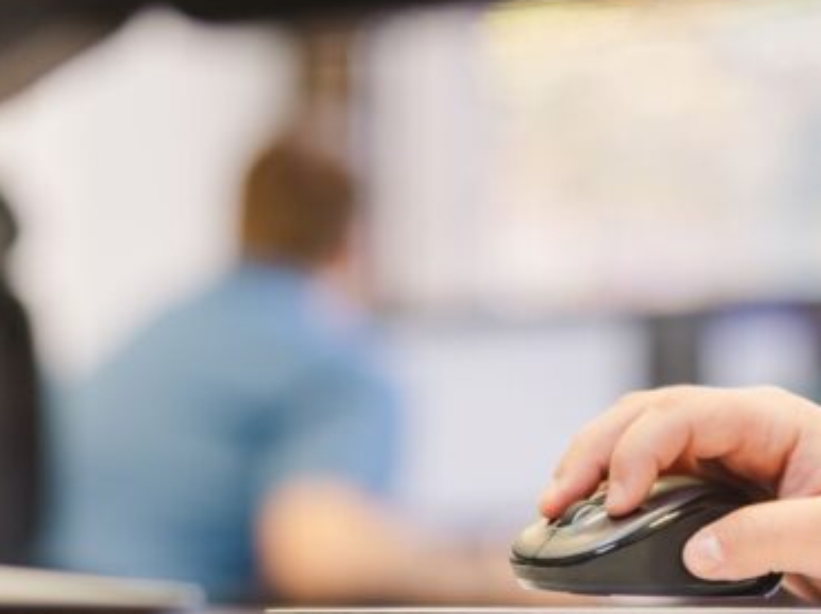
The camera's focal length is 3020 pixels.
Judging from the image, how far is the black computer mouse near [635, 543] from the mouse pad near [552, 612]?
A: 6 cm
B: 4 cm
A
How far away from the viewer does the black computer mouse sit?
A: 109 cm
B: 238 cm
A
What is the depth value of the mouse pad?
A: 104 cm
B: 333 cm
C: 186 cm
A
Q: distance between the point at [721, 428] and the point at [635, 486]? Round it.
4 cm
